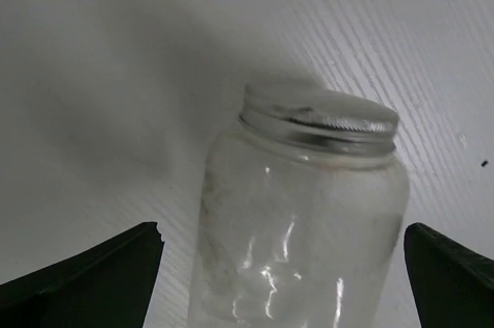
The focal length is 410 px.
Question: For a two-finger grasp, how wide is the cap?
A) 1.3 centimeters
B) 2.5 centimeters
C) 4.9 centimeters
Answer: B

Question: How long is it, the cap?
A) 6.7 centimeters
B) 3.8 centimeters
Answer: A

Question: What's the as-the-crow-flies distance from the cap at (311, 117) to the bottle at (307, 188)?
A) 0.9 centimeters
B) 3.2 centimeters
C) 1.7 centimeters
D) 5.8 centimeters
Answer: B

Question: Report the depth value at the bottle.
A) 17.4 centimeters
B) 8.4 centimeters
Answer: A

